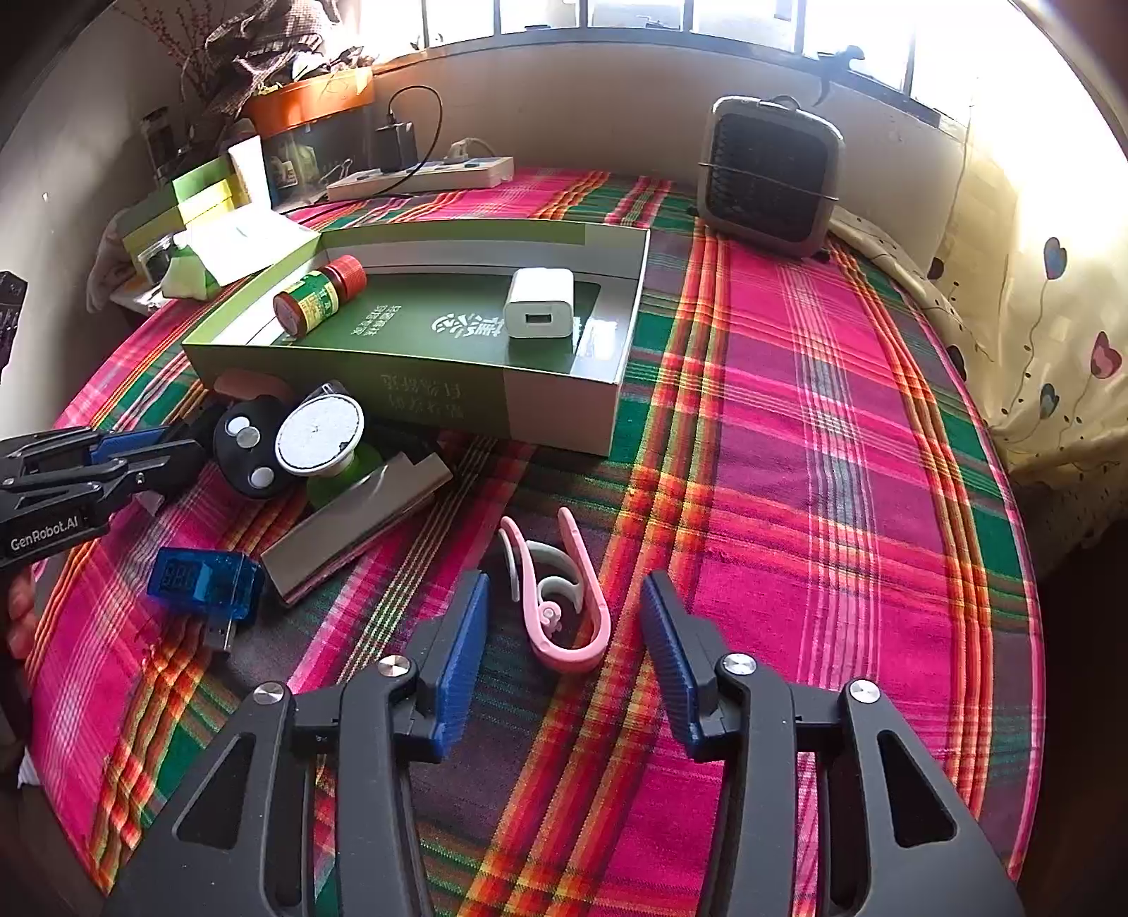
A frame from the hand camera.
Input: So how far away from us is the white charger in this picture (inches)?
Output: 7.6 inches
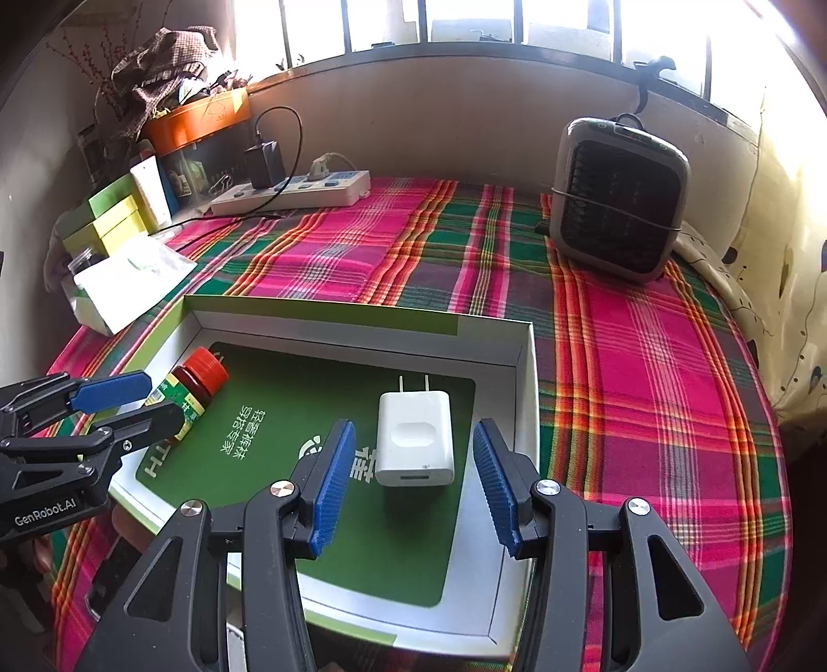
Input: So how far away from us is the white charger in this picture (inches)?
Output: 5.0 inches
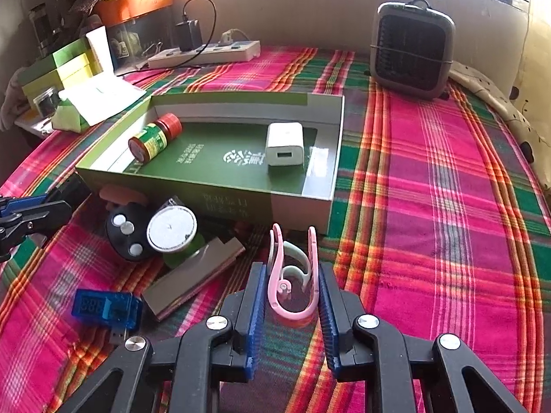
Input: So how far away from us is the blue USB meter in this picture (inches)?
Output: 5.4 inches
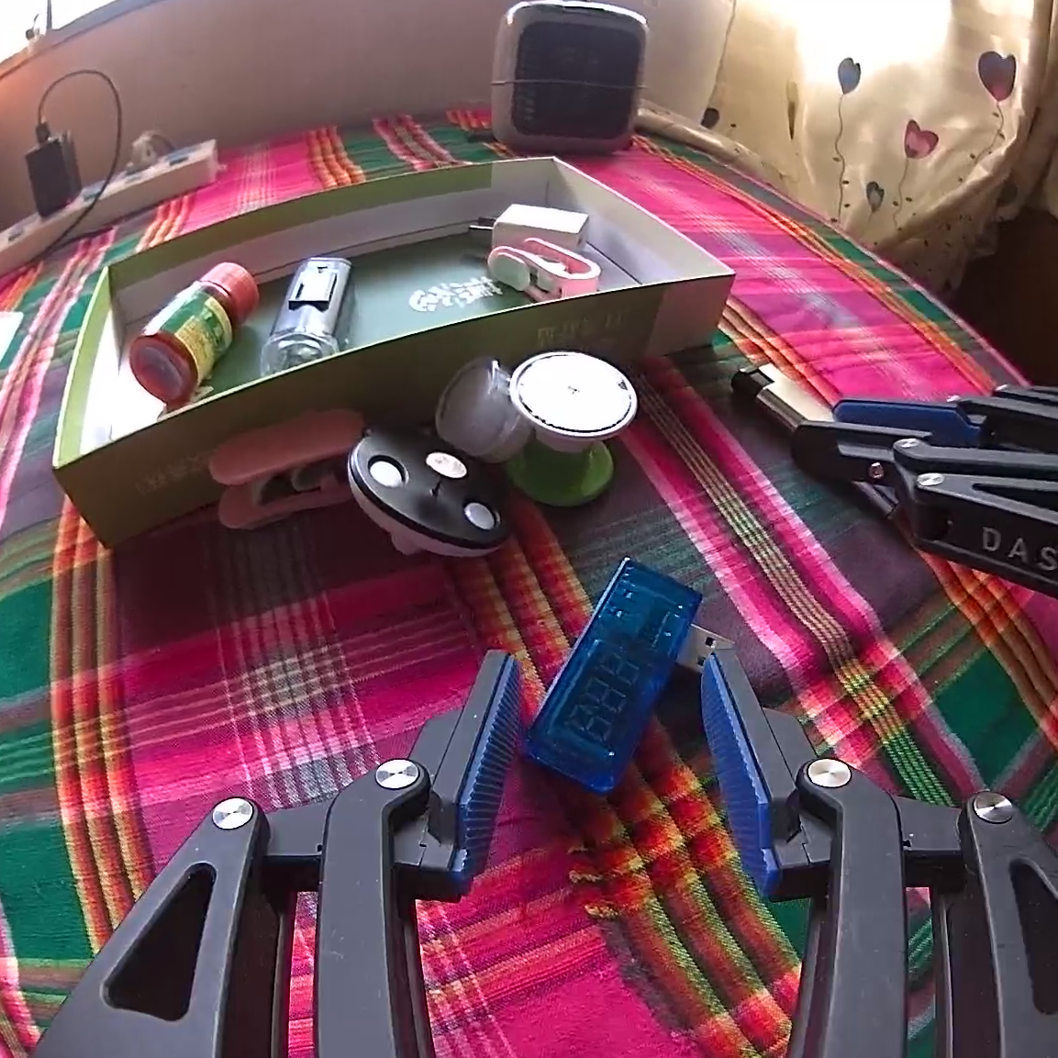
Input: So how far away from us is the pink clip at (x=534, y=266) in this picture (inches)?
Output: 8.6 inches
